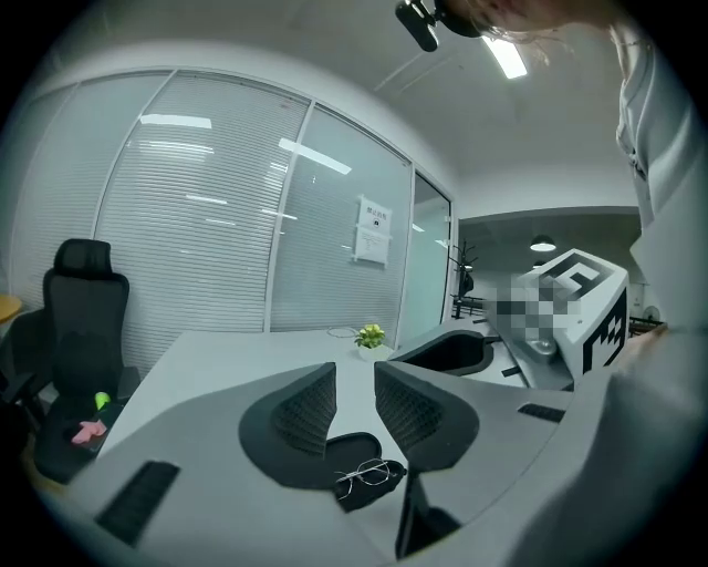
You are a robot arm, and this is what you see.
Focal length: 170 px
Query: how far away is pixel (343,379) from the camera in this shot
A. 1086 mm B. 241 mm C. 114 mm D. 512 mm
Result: D
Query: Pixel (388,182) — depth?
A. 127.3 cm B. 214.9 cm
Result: A
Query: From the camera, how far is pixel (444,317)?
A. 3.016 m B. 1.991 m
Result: B
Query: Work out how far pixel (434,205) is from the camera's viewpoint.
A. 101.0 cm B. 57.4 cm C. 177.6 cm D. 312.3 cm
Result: C
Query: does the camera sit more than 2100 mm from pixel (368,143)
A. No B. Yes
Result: A
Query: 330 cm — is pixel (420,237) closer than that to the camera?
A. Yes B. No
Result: A
